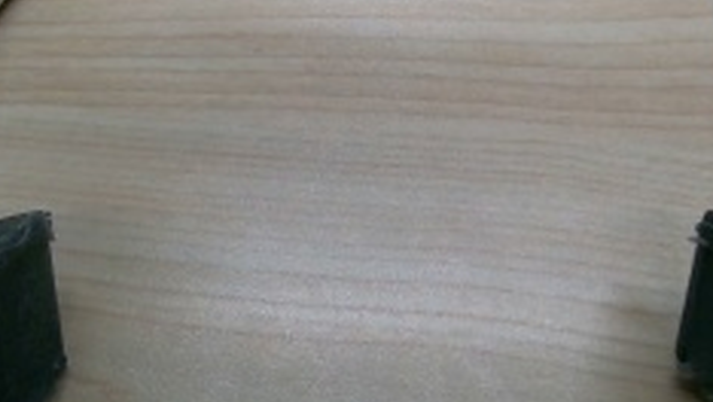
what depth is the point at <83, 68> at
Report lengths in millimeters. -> About 120 millimeters
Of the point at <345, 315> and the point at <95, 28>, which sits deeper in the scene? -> The point at <95, 28>
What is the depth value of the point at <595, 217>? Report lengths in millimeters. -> About 111 millimeters
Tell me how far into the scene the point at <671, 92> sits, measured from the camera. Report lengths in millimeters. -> About 123 millimeters
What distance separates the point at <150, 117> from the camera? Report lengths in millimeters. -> About 116 millimeters
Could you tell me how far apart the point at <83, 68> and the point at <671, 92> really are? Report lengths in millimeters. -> About 108 millimeters
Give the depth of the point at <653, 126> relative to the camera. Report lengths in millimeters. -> About 119 millimeters
